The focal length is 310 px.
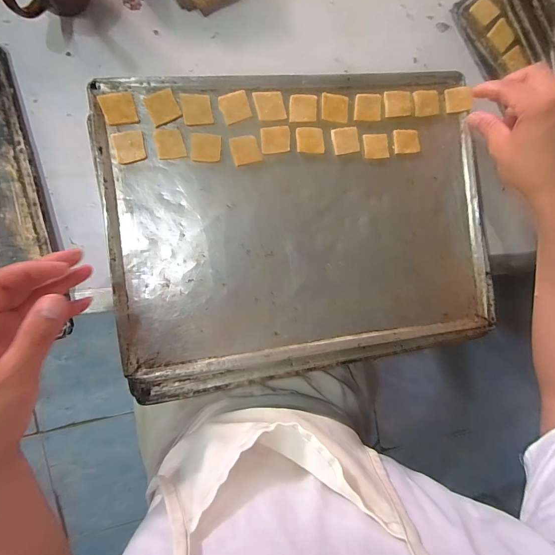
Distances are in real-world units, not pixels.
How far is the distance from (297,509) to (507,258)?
1.463ft

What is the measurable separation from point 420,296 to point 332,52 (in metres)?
0.34

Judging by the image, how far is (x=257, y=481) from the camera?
0.28 metres

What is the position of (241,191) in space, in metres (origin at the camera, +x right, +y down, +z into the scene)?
(-0.043, -0.102, 0.364)

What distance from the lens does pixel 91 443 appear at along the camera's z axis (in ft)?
4.16

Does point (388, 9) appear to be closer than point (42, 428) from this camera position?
Yes

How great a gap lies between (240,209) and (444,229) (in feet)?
0.88

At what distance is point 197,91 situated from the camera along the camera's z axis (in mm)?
353

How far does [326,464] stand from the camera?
0.27 m

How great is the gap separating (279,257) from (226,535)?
0.862 ft

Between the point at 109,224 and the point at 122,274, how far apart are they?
5.6 cm

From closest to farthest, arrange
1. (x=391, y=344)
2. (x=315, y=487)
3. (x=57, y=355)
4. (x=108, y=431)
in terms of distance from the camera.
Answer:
(x=315, y=487) < (x=391, y=344) < (x=57, y=355) < (x=108, y=431)

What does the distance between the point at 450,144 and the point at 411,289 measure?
0.20m

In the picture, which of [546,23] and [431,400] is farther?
[431,400]

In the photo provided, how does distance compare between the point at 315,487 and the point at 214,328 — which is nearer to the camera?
the point at 315,487

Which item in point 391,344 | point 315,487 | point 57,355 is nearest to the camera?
point 315,487

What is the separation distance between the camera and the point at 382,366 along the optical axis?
1349 millimetres

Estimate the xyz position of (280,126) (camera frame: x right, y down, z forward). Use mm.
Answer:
(4, -181, 370)

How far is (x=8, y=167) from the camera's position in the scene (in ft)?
1.13

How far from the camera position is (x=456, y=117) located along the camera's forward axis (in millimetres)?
408

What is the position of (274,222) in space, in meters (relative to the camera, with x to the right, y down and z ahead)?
(-0.004, -0.066, 0.368)

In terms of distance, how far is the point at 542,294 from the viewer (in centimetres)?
36.5

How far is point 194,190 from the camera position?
1.170 feet
